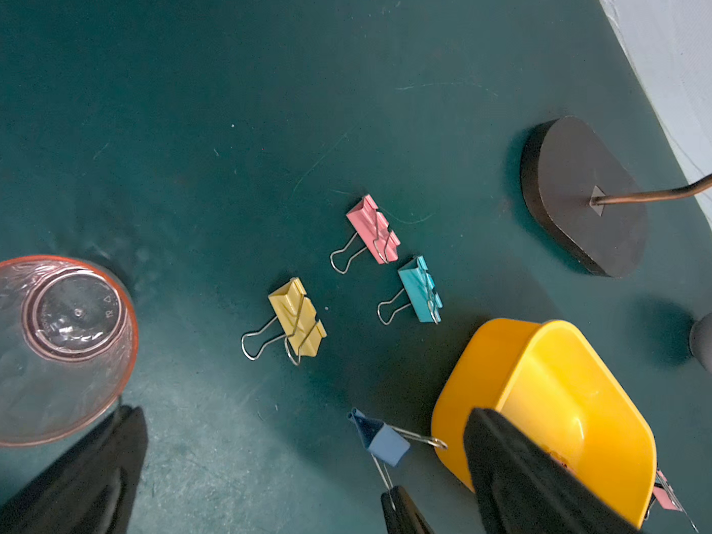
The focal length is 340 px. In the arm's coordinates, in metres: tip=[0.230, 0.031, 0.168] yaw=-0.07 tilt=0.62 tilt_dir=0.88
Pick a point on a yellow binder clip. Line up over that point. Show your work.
Yellow binder clip: at (296, 313)
Going straight down, the gripper lands at: (219, 316)
Error right in the picture ≈ 0.053 m
Error up in the picture ≈ 0.001 m
Picture right, in the arm's axes = (cos(yaw), sin(yaw)) = (cos(-0.07), sin(-0.07)) = (0.998, -0.070)
Picture up, in the arm's axes = (-sin(yaw), cos(yaw)) = (0.070, 0.998)
Move = error right × picture right + error up × picture up = 0.053 × (0.998, -0.070) + 0.001 × (0.070, 0.998) = (0.053, -0.003) m
Target = tip + move = (0.230, 0.031) + (0.053, -0.003) = (0.283, 0.028) m
Distance to move = √(0.053² + (-0.003)²) = 0.053 m
Already lined up (within 0.02 m)? 0.053 ≥ 0.02, so no
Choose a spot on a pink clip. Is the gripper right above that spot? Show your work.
Pink clip: at (370, 222)
Going straight down, the gripper lands at: (219, 316)
Error right in the picture ≈ 0.115 m
Error up in the picture ≈ 0.064 m
Picture right, in the arm's axes = (cos(yaw), sin(yaw)) = (cos(-0.07), sin(-0.07)) = (0.998, -0.070)
Picture up, in the arm's axes = (-sin(yaw), cos(yaw)) = (0.070, 0.998)
Move = error right × picture right + error up × picture up = 0.115 × (0.998, -0.070) + 0.064 × (0.070, 0.998) = (0.119, 0.056) m
Target = tip + move = (0.230, 0.031) + (0.119, 0.056) = (0.349, 0.087) m
Distance to move = √(0.119² + 0.056²) = 0.132 m
Lined up (within 0.02 m)? 0.132 ≥ 0.02, so no
